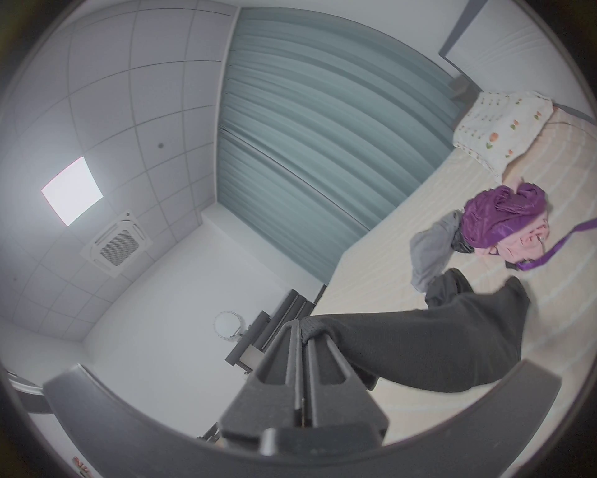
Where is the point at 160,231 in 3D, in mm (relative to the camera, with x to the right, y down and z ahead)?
(-2361, -137, 2242)

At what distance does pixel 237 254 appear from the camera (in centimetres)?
318.1

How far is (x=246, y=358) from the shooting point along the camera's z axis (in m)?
2.149

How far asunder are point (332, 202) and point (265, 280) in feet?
6.748

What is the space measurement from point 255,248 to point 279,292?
98.4 cm

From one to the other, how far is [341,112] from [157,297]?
380.6cm

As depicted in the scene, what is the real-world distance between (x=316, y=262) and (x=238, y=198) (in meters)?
1.833

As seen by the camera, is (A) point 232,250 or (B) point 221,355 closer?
(B) point 221,355

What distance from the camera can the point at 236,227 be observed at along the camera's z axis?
3108 mm

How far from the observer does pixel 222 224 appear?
3.026m

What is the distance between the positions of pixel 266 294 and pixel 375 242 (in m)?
2.400

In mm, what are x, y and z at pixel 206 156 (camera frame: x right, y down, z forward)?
(-1477, -1337, 2199)

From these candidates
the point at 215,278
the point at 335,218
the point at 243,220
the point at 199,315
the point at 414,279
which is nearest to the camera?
the point at 414,279

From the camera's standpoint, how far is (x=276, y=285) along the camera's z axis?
313.5 cm

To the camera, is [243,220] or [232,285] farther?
[243,220]

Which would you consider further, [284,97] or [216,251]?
[216,251]

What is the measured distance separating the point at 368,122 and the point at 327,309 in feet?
5.264

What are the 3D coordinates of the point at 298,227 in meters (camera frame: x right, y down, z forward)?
(0.008, -0.189, 2.468)

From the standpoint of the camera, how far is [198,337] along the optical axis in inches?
86.48

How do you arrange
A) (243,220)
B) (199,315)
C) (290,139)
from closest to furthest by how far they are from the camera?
(290,139) < (199,315) < (243,220)

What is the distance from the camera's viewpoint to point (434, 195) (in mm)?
749

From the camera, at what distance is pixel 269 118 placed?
5.096 ft

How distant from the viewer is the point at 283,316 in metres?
2.614
